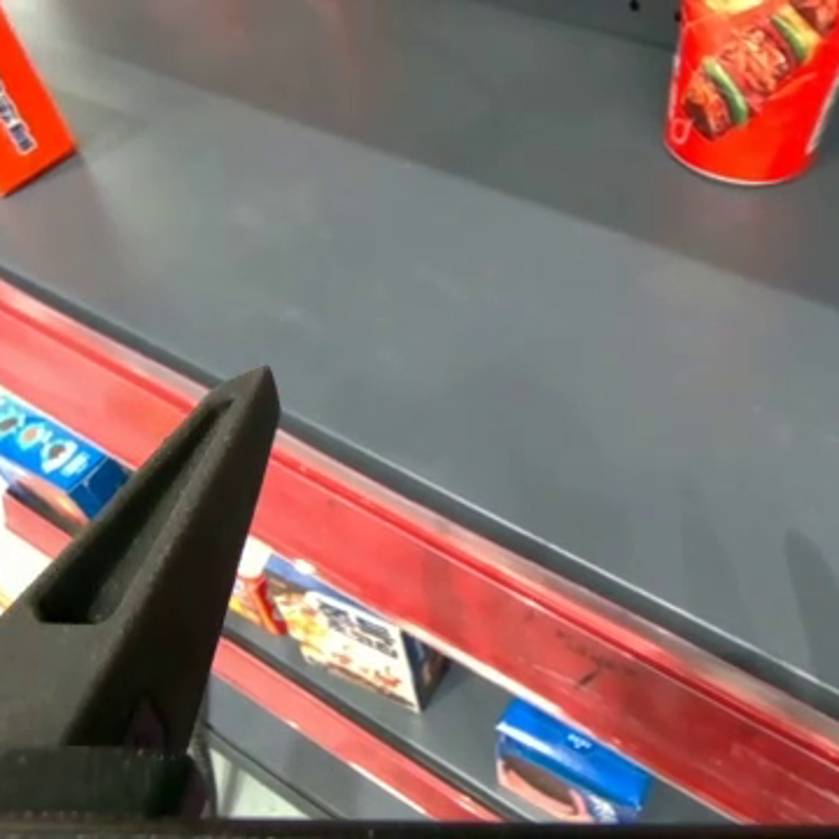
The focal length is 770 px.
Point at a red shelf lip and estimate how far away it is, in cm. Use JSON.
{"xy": [728, 737], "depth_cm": 20.9}
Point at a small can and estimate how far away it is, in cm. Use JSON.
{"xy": [765, 54], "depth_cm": 29.0}
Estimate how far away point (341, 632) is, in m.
0.527
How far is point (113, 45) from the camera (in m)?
0.394
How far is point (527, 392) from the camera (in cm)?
26.5
